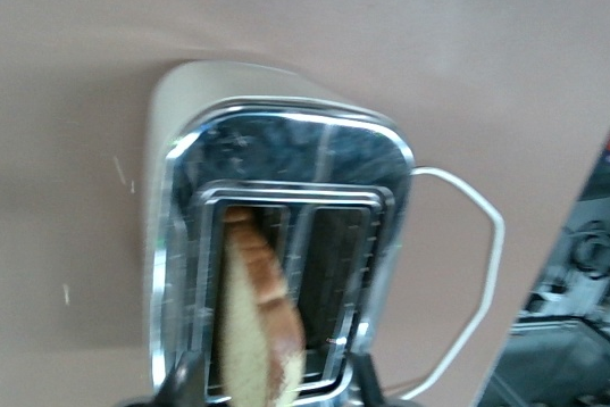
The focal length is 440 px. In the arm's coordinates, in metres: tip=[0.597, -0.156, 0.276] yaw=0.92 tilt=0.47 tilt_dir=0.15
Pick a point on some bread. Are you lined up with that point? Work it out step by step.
Bread: at (256, 340)
Going straight down, the gripper lands at: (232, 262)
Offset right in the image ≈ 0.002 m
Offset up in the image ≈ -0.024 m
Image right, in the arm's axes = (cos(yaw), sin(yaw)) = (cos(0.92), sin(0.92)) = (0.606, 0.796)
Image up, in the arm's axes = (-sin(yaw), cos(yaw)) = (-0.796, 0.606)
Move = offset right · image right + offset up · image up = 0.002 · (0.606, 0.796) + (-0.024) · (-0.796, 0.606) = (0.020, -0.013) m
Target = tip + move = (0.597, -0.156) + (0.020, -0.013) = (0.617, -0.169) m
Length of the move = √(0.020² + (-0.013)²) = 0.024 m
Lined up (within 0.02 m)? 0.024 ≥ 0.02, so no
